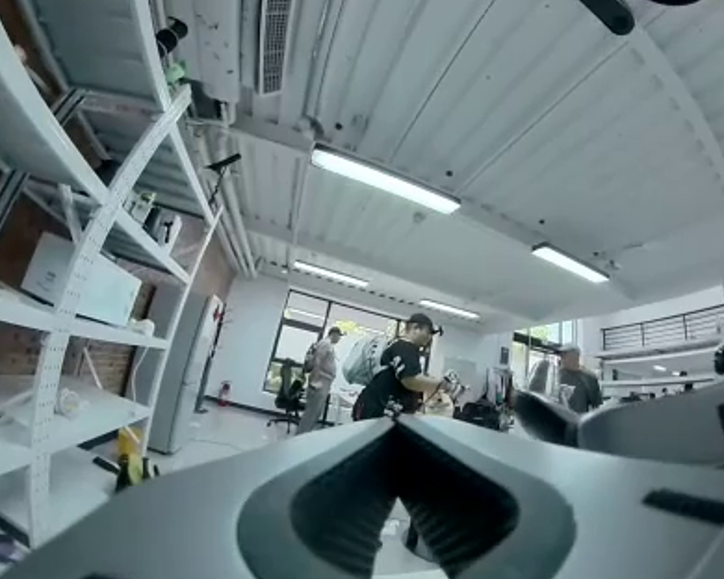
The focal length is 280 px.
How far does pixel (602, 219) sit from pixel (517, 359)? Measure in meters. 3.58
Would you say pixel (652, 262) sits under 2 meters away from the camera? no
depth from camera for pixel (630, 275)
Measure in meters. 3.04
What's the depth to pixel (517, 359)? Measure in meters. 5.08
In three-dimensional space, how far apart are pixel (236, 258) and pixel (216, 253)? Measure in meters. 0.57
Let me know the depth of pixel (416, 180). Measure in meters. 2.05
